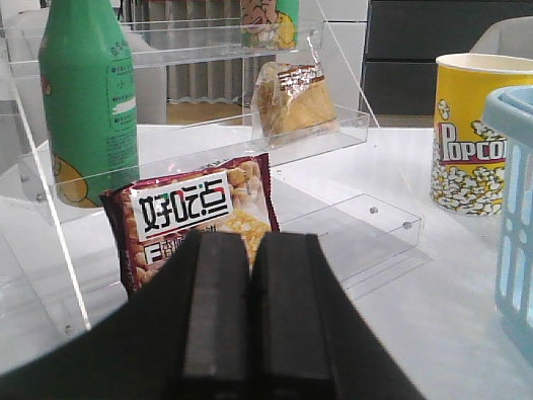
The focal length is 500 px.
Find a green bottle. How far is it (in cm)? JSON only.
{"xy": [85, 86], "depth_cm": 34.9}
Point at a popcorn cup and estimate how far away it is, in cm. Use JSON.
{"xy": [475, 132], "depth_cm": 55.7}
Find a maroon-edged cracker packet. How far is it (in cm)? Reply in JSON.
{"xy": [197, 213], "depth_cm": 37.4}
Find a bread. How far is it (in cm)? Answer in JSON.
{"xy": [295, 101], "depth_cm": 49.5}
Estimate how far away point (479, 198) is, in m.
0.587
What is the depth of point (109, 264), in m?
0.488
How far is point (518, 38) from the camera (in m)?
1.620
